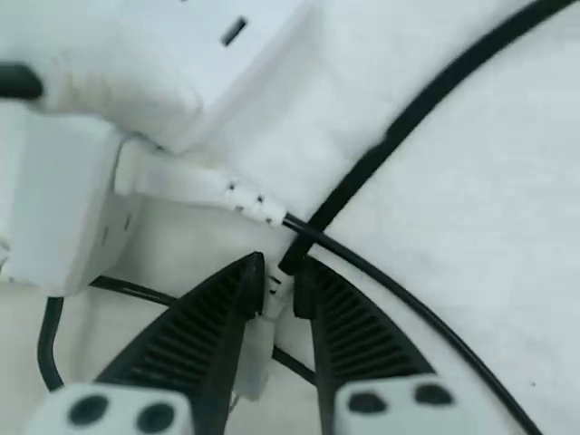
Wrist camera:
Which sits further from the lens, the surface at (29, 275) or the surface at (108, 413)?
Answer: the surface at (29, 275)
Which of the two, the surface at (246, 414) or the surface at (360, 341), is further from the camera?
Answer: the surface at (246, 414)
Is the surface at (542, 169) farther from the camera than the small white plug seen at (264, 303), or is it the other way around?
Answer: the small white plug seen at (264, 303)
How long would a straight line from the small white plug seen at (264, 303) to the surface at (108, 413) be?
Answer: 2.4 in
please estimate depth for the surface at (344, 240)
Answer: 4.6 in
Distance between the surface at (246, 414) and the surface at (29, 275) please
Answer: 3.4 in
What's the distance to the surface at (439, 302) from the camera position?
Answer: 4.6 in
